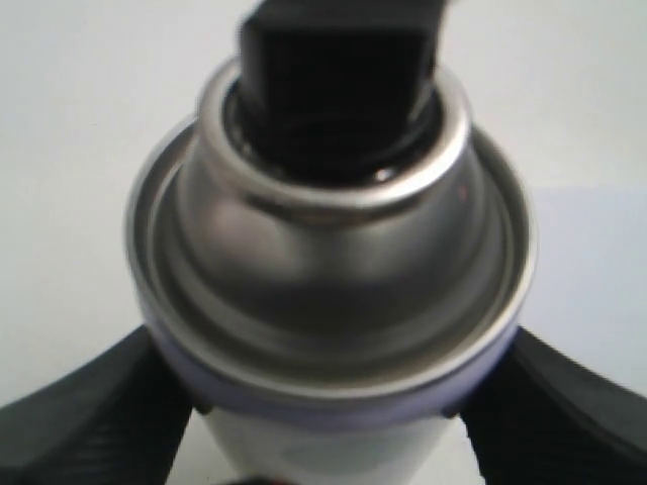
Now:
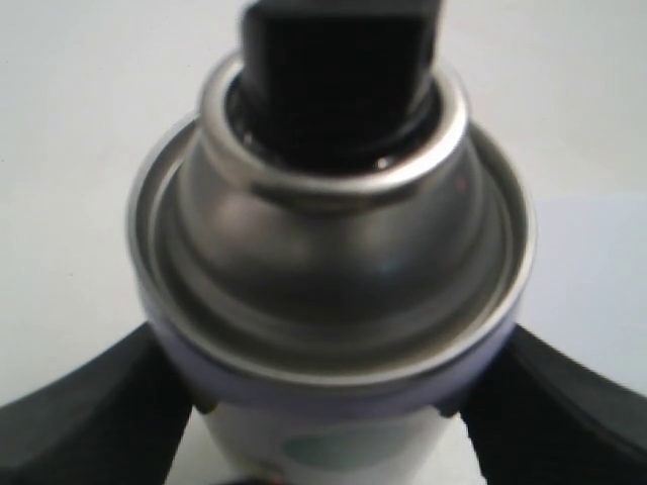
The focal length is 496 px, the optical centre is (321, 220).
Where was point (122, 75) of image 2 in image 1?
[175, 41]
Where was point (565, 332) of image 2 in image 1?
[539, 305]
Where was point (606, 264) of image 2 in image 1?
[586, 247]
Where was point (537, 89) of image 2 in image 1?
[559, 66]
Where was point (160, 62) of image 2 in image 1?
[208, 27]
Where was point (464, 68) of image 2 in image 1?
[492, 40]
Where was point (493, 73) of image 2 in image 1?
[520, 46]
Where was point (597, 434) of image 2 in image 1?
on the gripper
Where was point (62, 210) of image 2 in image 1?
[133, 177]
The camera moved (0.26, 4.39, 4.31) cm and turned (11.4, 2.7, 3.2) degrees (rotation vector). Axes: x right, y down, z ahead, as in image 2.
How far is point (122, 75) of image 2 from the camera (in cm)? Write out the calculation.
Same point in image 1: (175, 41)
Lens distortion: small
Without the rotation = (175, 41) rotated by (-11.4, -2.7, -3.2) degrees = (150, 153)
Parallax in y = 153 - 75 = 78 px
Pixels from centre = 153 - 220 = -67 px
Depth = (focal length · move down - pixels from centre · move ahead) / parallax = (496 · 4.39 - (-67) · 4.31) / 78 = (2177.44 - (-288.77)) / 78 = 2466.21 / 78 = 31.6 cm
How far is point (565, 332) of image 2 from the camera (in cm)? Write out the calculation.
Same point in image 1: (539, 305)
Lens distortion: small
Without the rotation = (539, 305) rotated by (-11.4, -2.7, -3.2) degrees = (530, 396)
Parallax in y = 396 - 332 = 64 px
Pixels from centre = 396 - 220 = 176 px
Depth = (focal length · move down - pixels from centre · move ahead) / parallax = (496 · 4.39 - 176 · 4.31) / 64 = (2177.44 - 758.56) / 64 = 1418.88 / 64 = 22.2 cm
